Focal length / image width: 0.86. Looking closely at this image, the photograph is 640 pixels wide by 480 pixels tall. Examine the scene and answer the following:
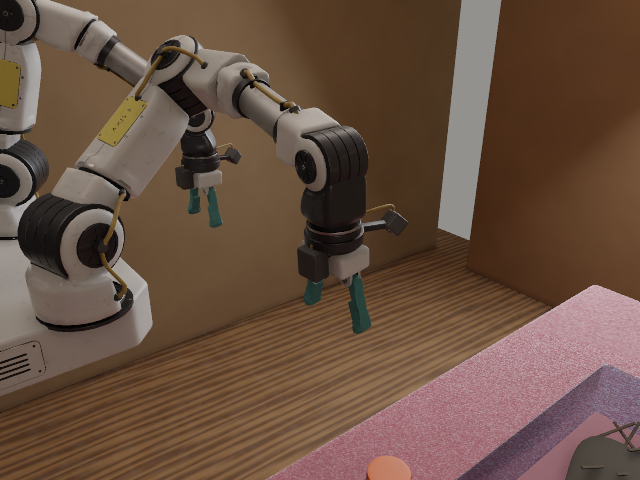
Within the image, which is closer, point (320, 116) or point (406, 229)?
point (320, 116)

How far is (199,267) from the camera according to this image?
258.9cm

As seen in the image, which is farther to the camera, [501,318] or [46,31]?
[501,318]

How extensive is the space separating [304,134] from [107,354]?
1.474 ft

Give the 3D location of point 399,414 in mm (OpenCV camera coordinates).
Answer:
(165, 362, 1143)

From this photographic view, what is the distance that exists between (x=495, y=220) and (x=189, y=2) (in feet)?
6.54

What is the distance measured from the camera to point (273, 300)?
9.702 ft

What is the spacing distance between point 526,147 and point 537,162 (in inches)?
3.89

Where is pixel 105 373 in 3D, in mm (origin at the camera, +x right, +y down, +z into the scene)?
(-955, 595, 2456)

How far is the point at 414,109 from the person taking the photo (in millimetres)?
3164

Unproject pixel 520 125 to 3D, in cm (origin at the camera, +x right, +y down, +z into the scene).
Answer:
(104.9, -59.9, 288.7)

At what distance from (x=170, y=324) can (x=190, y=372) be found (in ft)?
0.86

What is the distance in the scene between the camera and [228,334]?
2.75 metres

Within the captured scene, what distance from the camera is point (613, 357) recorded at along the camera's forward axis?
4.365 feet

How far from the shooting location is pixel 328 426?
2.17 m

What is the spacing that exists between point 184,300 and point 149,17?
123.7 cm

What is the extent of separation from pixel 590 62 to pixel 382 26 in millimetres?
1003

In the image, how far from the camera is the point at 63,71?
1955 millimetres

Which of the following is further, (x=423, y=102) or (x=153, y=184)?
(x=423, y=102)

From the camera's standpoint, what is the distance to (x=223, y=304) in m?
2.75

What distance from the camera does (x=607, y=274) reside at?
271.9 cm

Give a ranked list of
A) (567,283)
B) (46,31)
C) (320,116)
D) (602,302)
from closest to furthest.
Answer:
1. (320,116)
2. (46,31)
3. (602,302)
4. (567,283)

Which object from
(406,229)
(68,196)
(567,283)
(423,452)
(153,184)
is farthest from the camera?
(406,229)
